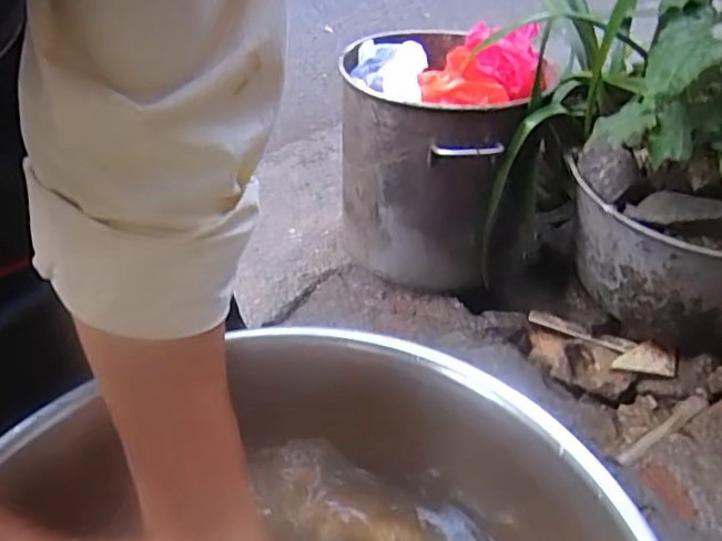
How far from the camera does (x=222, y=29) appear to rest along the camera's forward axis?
0.263 m

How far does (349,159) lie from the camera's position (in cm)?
105.0

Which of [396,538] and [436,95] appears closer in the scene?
[396,538]

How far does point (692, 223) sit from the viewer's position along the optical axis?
81.8 cm

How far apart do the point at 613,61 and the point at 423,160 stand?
311mm

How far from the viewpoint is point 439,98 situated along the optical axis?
1.001 m

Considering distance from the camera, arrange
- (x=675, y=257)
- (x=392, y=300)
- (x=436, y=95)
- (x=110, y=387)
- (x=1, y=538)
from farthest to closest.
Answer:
1. (x=392, y=300)
2. (x=436, y=95)
3. (x=675, y=257)
4. (x=110, y=387)
5. (x=1, y=538)

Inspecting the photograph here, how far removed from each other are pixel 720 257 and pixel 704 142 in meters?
0.147

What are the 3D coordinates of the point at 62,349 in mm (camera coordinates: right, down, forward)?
(-210, 56, 448)

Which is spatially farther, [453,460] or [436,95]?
[436,95]

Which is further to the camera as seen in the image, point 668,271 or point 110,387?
point 668,271

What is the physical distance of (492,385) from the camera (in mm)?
366

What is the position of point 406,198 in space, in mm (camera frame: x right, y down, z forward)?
(72, -113, 1010)

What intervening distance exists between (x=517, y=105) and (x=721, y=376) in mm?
486

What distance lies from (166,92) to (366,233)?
837mm

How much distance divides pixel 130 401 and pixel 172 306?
0.061 meters

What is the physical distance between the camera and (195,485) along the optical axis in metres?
0.345

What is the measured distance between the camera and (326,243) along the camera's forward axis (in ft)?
3.984

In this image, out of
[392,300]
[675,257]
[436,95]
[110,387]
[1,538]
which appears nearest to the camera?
[1,538]

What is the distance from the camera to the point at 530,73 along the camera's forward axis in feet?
3.343

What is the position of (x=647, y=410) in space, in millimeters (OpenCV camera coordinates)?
(417, 204, 929)

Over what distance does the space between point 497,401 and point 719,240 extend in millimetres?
604

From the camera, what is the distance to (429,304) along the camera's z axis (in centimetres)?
110.7
